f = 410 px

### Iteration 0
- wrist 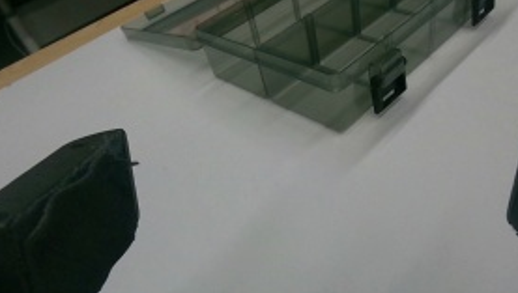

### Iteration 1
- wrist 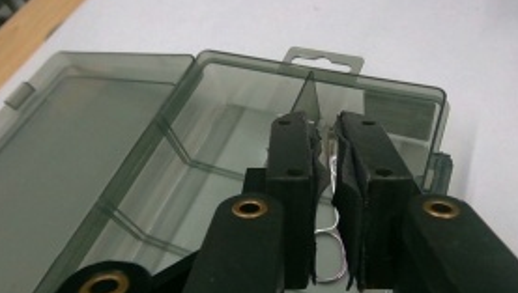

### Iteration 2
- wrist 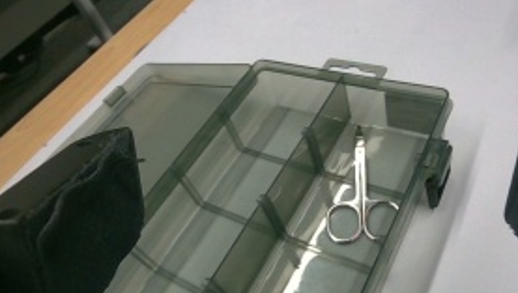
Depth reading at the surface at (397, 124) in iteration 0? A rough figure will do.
231 millimetres.

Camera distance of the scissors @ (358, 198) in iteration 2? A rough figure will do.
231 millimetres.

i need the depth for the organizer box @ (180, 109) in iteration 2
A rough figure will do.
324 millimetres.

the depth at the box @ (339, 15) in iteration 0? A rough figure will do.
291 millimetres.

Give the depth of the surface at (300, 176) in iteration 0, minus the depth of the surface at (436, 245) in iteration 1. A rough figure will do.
156 millimetres.

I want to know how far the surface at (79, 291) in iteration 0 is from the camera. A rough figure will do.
74 millimetres.

